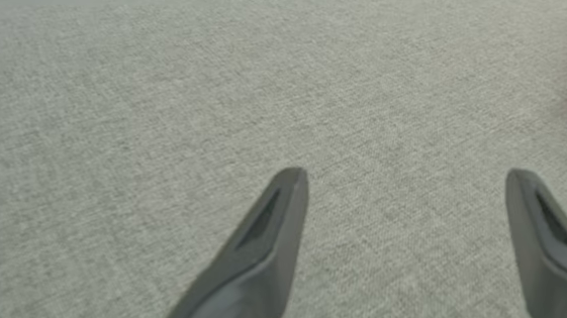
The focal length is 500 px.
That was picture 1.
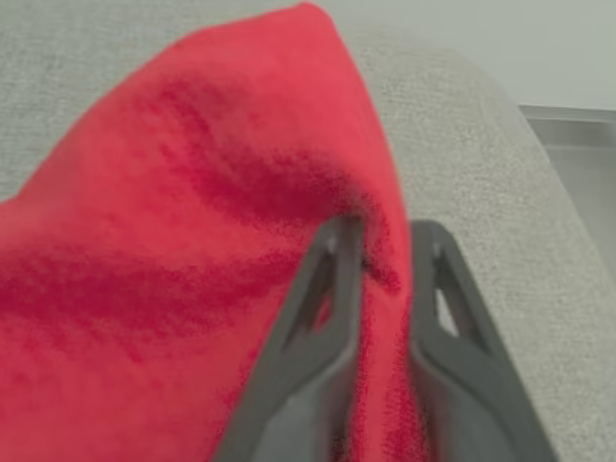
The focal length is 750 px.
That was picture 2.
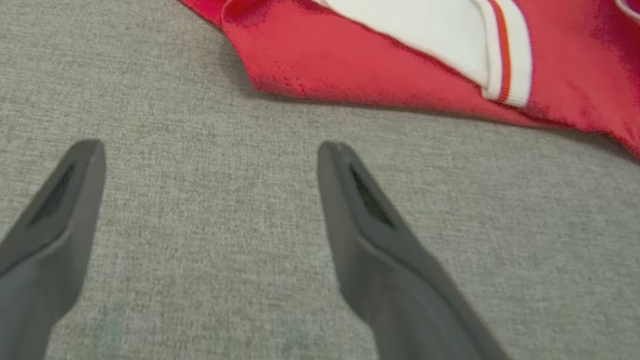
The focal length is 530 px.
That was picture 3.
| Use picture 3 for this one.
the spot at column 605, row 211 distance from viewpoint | 8.2 in. |
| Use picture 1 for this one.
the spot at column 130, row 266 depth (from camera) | 5.3 in. |
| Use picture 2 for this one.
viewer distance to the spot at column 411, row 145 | 12.1 in. |
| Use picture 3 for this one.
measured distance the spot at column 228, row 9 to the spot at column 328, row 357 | 5.0 in. |
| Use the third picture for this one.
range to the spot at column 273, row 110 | 7.5 in. |
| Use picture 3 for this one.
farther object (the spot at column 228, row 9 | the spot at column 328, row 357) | The spot at column 228, row 9. |
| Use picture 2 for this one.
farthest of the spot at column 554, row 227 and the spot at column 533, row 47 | The spot at column 533, row 47. |
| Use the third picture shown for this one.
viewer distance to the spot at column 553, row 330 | 6.8 in. |
